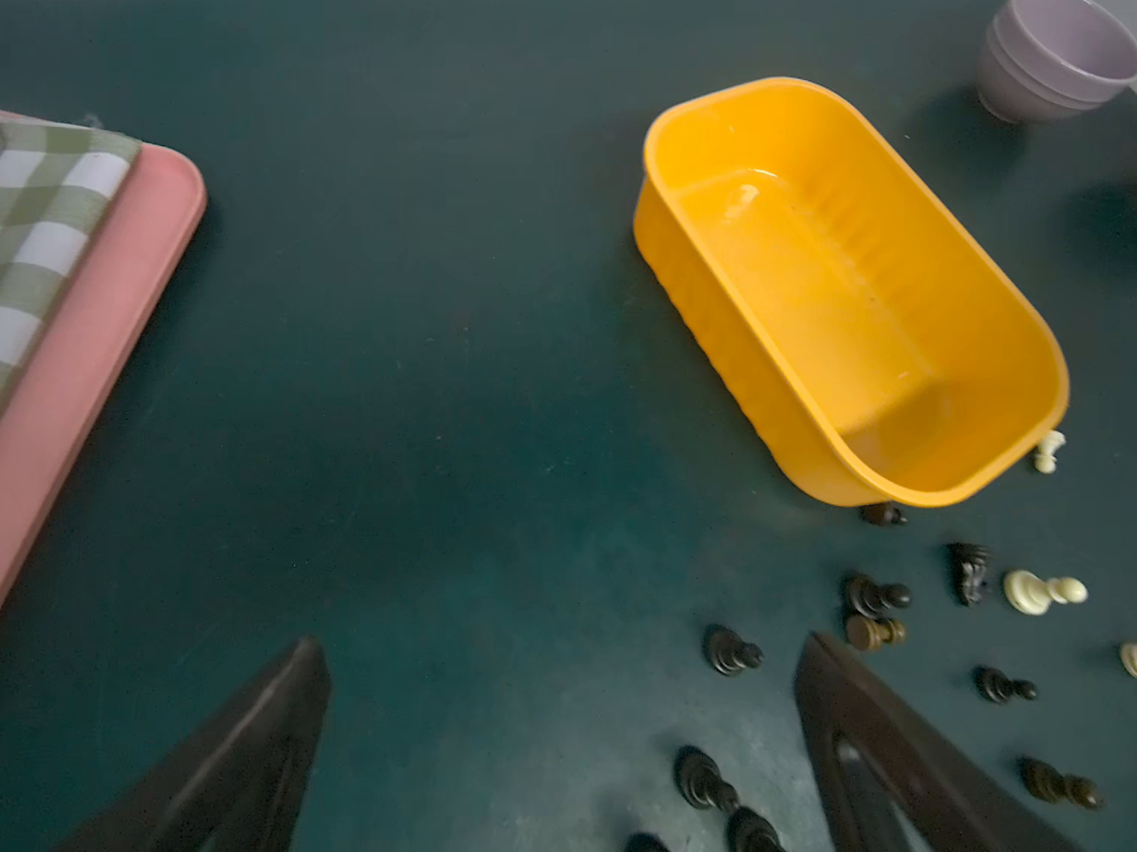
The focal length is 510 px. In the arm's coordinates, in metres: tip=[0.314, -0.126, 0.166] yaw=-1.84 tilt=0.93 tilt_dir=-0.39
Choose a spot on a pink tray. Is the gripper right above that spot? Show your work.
Pink tray: at (60, 417)
Going straight down, the gripper lands at: (507, 659)
Offset right in the image ≈ -0.209 m
Offset up in the image ≈ 0.093 m
Image right, in the arm's axes = (cos(yaw), sin(yaw)) = (cos(-1.84), sin(-1.84)) = (-0.266, -0.964)
Image up, in the arm's axes = (-sin(yaw), cos(yaw)) = (0.964, -0.266)
Move = offset right * image right + offset up * image up = -0.209 * (-0.266, -0.964) + 0.093 * (0.964, -0.266) = (0.145, 0.177) m
New position = tip + move = (0.314, -0.126) + (0.145, 0.177) = (0.459, 0.051) m
Length of the move = sqrt(0.145^2 + 0.177^2) = 0.229 m
Lined up (within 0.02 m)? 0.229 >= 0.02, so no
